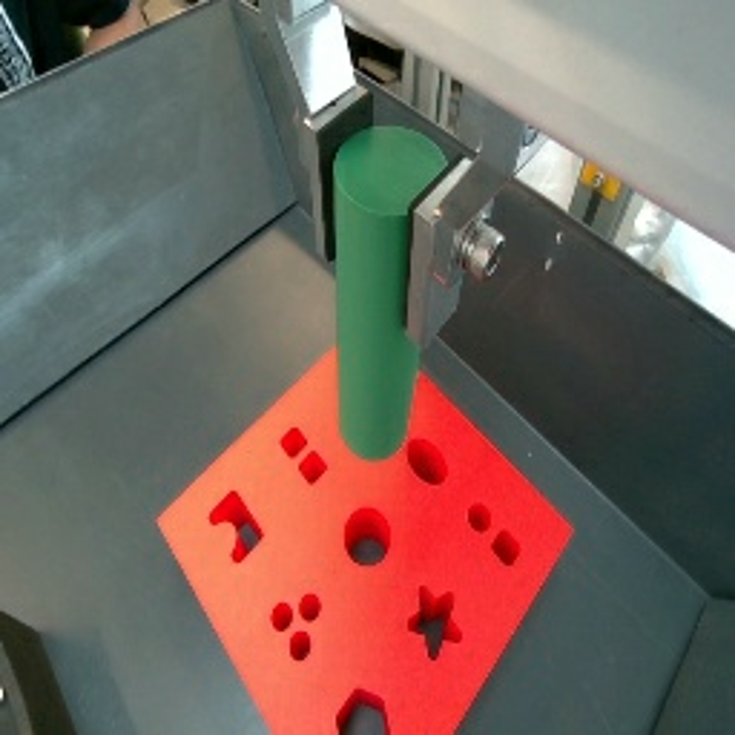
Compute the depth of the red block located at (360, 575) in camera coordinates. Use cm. About 32.5 centimeters
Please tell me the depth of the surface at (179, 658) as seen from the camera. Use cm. About 34.7 centimeters
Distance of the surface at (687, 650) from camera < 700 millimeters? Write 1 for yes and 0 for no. 1
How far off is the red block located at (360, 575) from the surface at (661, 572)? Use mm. About 259 millimeters
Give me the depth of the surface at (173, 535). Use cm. About 34.0 centimeters
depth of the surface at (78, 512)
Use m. About 0.401 meters
